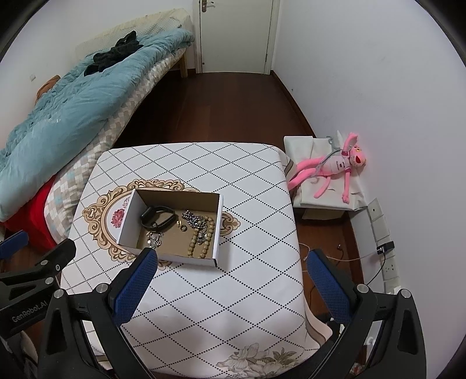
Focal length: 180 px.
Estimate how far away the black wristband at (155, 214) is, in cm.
36.0
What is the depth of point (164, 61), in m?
0.982
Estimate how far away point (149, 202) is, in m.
0.355
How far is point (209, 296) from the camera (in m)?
0.292
